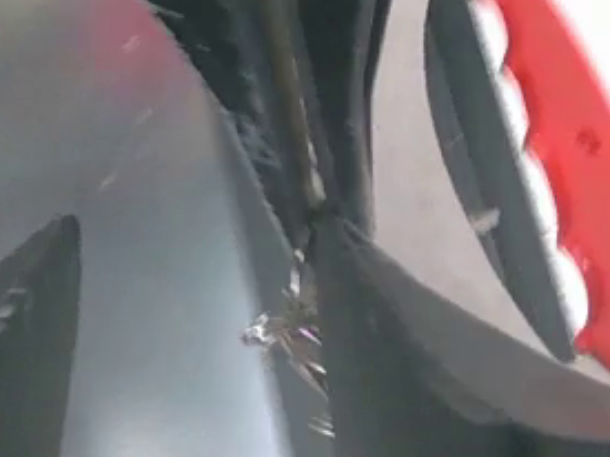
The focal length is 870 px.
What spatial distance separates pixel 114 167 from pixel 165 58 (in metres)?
0.079

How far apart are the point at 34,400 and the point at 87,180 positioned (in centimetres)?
44.5

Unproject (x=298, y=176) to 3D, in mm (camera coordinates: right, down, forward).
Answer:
(-1, -9, 150)

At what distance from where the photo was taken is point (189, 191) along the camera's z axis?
51.1cm

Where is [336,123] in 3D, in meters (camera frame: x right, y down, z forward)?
(0.005, -0.017, 0.143)

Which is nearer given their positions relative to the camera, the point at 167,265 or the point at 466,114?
the point at 466,114

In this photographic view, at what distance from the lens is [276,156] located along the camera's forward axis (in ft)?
0.478

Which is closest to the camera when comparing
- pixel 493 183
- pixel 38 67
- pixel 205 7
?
pixel 205 7

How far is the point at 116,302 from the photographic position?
1.796 ft

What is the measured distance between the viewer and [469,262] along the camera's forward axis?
17.8cm

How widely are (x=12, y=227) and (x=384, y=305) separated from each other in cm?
53.3

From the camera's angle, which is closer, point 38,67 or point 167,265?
point 167,265

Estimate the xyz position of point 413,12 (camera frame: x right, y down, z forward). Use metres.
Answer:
(0.020, -0.040, 0.160)

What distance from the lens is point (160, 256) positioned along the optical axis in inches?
20.71

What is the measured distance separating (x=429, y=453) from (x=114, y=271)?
463 millimetres

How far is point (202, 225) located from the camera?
1.661 ft

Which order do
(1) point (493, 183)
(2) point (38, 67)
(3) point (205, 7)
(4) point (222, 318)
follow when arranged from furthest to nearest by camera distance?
1. (2) point (38, 67)
2. (4) point (222, 318)
3. (1) point (493, 183)
4. (3) point (205, 7)

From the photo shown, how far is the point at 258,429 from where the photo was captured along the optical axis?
1.601 ft

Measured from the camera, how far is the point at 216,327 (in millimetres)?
503

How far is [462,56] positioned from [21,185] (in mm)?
334

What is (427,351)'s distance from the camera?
10.4cm

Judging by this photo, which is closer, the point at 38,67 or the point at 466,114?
the point at 466,114

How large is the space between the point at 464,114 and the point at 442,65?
1.07 inches
